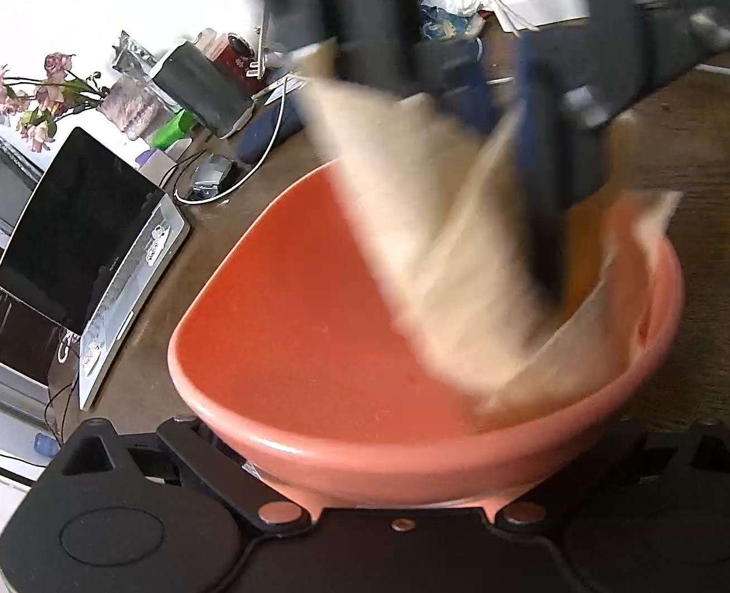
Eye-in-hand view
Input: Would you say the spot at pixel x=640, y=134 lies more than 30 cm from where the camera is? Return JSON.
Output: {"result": false}
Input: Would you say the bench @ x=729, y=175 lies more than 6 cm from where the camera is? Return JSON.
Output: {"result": true}
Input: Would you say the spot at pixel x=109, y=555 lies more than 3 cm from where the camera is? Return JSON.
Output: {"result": true}
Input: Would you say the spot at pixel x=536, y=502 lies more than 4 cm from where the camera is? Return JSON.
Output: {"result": true}
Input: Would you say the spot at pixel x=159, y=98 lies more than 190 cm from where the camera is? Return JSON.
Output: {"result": false}
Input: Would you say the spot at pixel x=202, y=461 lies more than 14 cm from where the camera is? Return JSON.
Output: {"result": false}
